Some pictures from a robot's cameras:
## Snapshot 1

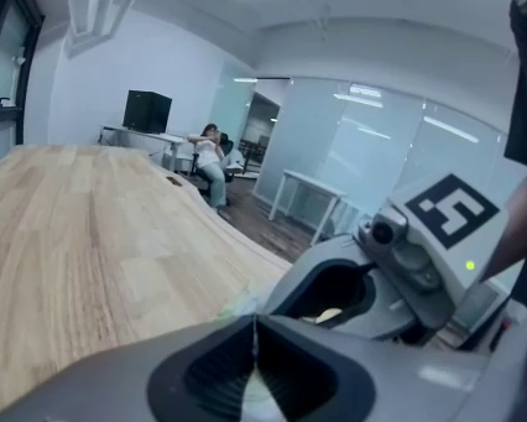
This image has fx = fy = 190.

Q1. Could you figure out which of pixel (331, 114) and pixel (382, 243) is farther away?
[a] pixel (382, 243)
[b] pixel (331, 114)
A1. b

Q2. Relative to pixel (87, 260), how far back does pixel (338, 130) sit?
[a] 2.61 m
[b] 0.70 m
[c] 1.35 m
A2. a

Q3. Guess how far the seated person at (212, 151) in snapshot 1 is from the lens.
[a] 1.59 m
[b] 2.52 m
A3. b

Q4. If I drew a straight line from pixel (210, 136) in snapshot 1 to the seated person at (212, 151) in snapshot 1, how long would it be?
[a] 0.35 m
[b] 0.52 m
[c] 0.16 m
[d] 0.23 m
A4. d

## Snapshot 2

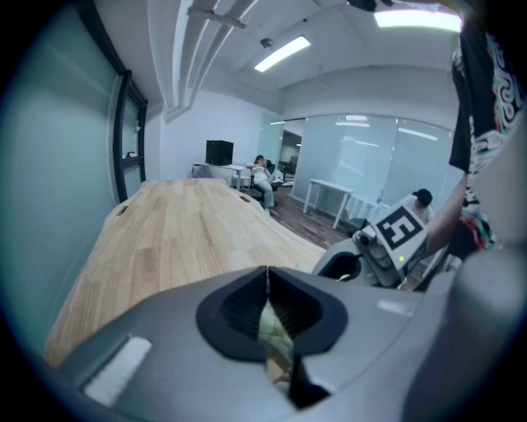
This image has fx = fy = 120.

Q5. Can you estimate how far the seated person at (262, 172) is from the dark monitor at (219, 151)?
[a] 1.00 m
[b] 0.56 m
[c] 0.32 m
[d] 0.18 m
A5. a

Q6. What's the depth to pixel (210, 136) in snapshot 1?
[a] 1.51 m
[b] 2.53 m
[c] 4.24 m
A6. b

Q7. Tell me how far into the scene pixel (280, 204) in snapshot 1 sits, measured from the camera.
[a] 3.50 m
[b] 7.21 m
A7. a

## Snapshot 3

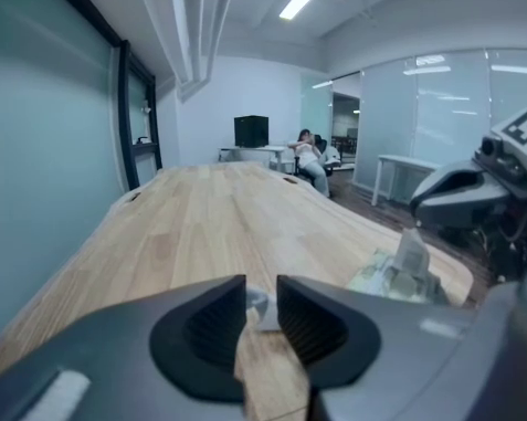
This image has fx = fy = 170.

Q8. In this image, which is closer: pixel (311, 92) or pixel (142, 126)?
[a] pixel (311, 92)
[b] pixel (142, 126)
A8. b

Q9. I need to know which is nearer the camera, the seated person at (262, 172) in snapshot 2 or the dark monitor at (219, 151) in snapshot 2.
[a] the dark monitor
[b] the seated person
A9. a

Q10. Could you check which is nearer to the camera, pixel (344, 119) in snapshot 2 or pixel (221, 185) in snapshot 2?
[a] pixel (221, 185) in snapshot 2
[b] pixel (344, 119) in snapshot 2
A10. a

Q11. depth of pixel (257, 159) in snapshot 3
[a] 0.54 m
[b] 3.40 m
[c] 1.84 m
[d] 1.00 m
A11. b

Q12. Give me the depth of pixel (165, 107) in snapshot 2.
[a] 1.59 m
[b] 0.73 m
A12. a

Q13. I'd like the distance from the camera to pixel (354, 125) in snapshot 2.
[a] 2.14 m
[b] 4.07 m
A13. a

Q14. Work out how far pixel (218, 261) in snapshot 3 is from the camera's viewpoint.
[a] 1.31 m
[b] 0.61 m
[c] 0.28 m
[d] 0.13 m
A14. c

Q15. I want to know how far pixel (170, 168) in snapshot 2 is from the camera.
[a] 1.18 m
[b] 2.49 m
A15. b

